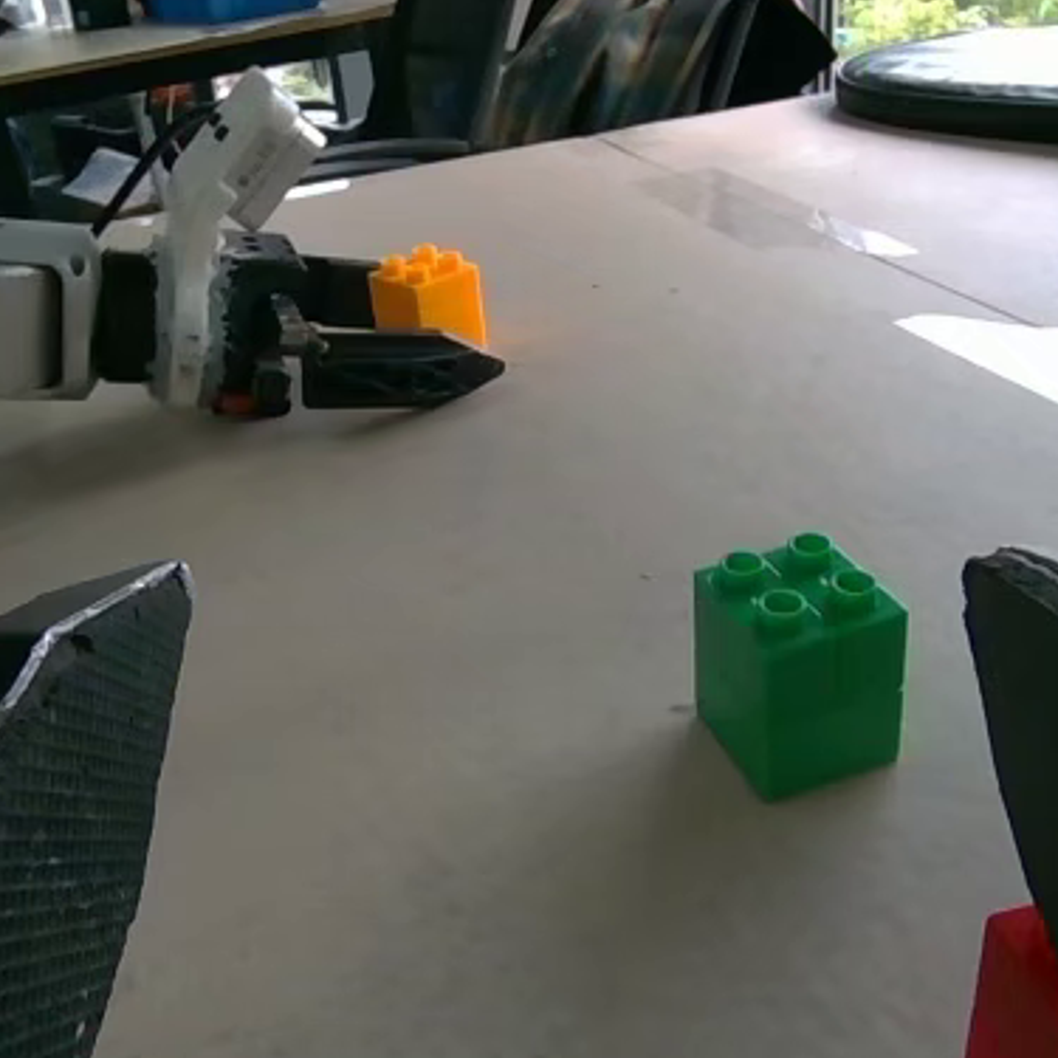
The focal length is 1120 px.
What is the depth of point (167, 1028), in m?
0.192
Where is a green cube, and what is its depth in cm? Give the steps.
Position in the image: (805, 661)
Edges: (692, 667), (904, 667)
Apparent size = 904 - 692 = 212 px
Actual size ≈ 4.3 cm
Depth = focal length × actual size / apparent size = 1120 × 4.3 / 212 = 22.7 cm
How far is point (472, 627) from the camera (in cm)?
28.7
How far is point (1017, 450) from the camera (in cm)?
33.3
